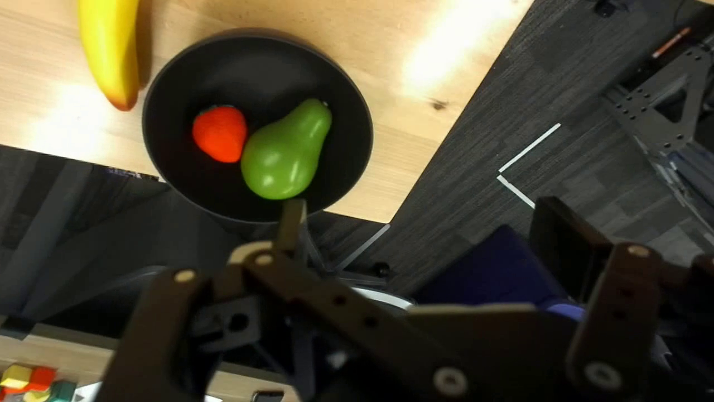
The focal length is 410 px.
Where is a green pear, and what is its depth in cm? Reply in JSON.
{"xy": [285, 153], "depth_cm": 35.9}
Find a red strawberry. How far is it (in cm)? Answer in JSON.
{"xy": [219, 134], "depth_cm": 36.2}
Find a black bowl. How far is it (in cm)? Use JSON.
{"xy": [251, 64], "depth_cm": 35.0}
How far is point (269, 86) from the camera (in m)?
0.37
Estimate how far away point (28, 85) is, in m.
0.34
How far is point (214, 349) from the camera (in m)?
0.10
